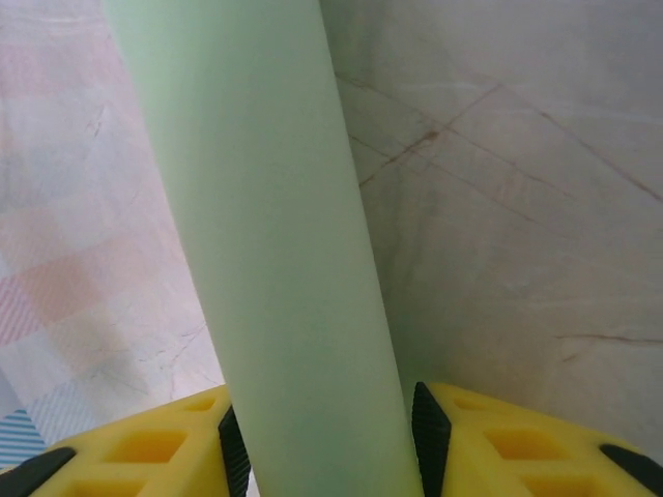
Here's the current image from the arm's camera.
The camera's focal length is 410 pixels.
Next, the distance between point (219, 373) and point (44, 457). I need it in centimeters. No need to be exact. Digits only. 10
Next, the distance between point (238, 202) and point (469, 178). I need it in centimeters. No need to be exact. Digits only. 4
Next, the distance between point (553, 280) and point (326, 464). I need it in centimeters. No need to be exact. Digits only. 5
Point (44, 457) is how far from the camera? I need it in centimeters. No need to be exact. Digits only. 6
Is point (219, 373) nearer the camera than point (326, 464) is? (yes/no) No
